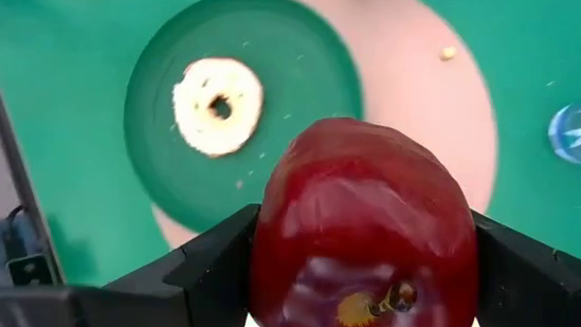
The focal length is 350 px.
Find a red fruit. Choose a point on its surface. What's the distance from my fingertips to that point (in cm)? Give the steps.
Where the fingertips would meet: at (360, 220), depth ≈ 10.9 cm
Red fruit: at (365, 253), depth ≈ 7.1 cm
Ahead = object depth - fingertip depth = 7.1 - 10.9 = -3.8 cm
Right of the fingertips ≈ -0.3 cm
Down from the fingertips ≈ 0.0 cm
Total distance = √(ahead² + right² + down²) = √((-3.8)² + (-0.3)² + 0.0²) = 3.8 cm
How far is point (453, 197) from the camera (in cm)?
8.2
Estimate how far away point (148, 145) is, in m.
0.366
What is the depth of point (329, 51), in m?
0.343
